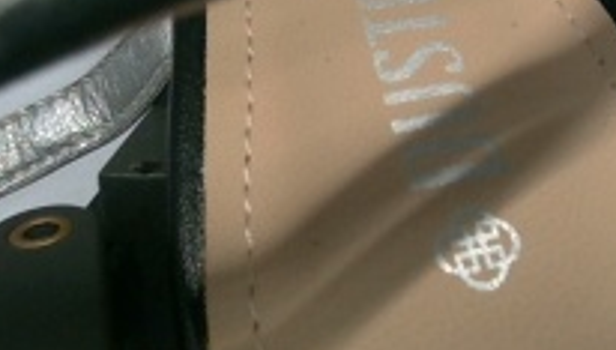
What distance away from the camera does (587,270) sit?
0.161ft

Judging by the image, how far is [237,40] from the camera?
65 mm

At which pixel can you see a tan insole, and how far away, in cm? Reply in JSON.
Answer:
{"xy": [494, 288], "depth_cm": 5.0}

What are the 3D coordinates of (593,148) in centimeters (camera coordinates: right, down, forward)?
(2.4, -0.2, 5.3)

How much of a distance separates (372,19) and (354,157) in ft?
0.051

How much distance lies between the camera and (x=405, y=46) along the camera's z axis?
0.060m

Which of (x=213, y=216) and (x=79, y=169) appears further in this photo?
(x=79, y=169)

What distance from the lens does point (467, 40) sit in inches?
2.36

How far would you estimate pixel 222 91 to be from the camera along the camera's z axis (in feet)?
0.202

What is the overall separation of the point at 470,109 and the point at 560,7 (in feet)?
0.051

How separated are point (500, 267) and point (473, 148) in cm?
1.1

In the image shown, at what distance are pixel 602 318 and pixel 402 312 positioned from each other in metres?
0.015

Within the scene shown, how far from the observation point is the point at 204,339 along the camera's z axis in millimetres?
52

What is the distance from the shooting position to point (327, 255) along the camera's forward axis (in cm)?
5.3

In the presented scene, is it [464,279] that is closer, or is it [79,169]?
[464,279]

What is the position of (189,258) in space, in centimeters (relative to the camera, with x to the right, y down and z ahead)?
(-0.9, 0.7, 5.4)

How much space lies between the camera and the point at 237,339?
5.1 centimetres
